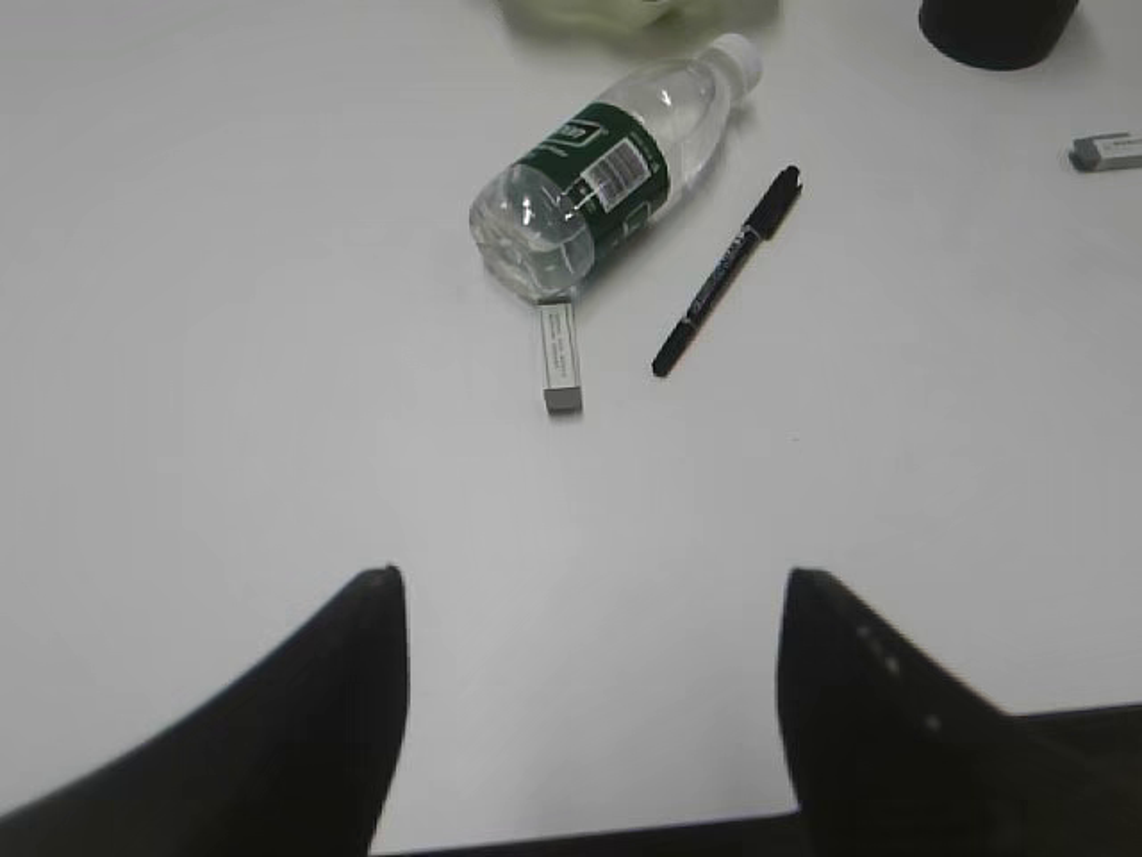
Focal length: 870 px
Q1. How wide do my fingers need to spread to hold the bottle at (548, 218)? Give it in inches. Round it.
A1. The span of the bottle at (548, 218) from edge to edge is 2 in.

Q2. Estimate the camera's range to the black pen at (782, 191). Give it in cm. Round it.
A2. Relative to the camera, the black pen at (782, 191) sits at a depth of 42 cm.

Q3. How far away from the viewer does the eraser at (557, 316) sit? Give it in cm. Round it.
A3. Measured from the camera, the eraser at (557, 316) is 39 cm away.

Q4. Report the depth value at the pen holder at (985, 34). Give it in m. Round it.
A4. The distance from the camera to the pen holder at (985, 34) is 0.46 m.

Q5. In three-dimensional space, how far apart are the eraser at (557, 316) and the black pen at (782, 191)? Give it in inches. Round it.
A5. The 3D distance between the eraser at (557, 316) and the black pen at (782, 191) comes to 5 in.

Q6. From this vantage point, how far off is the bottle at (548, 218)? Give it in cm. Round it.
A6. The estimated depth of the bottle at (548, 218) from the camera is 36 cm.

